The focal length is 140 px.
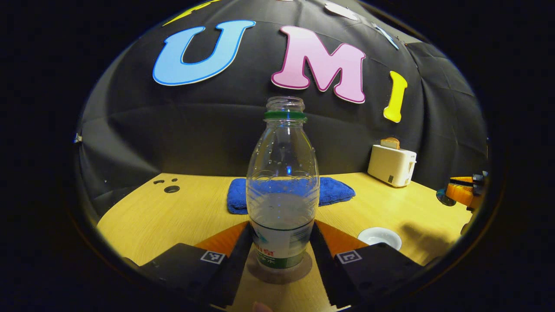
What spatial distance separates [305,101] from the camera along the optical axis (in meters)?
0.373

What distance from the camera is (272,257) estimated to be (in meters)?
0.102

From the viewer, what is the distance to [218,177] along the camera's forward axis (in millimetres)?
438

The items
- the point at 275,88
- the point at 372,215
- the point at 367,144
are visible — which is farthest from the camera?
the point at 367,144

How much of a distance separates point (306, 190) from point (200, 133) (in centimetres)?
37.7

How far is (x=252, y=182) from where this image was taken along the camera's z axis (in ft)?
0.315

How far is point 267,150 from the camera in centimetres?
9.3

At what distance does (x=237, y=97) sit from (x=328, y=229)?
381 millimetres

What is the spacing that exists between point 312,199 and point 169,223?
1.003 feet

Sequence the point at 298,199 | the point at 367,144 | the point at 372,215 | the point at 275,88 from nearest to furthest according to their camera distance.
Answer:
the point at 298,199, the point at 372,215, the point at 275,88, the point at 367,144

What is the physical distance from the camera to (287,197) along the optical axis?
0.089 metres

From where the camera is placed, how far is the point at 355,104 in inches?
15.90

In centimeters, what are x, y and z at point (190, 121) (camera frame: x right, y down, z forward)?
(-25.3, -12.1, 33.4)

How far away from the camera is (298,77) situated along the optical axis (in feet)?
1.077

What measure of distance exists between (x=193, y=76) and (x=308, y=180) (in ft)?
1.358

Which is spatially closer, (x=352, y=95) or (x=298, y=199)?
(x=298, y=199)

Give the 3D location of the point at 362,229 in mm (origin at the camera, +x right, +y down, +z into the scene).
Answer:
(183, 175, 221)

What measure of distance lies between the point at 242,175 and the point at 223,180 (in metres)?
0.066

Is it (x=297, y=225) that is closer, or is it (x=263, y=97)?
(x=297, y=225)

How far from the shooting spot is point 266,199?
91mm

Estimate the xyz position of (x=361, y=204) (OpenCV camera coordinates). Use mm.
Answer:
(234, 148, 317)

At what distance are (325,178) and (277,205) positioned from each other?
366 millimetres

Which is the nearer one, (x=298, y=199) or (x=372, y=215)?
(x=298, y=199)
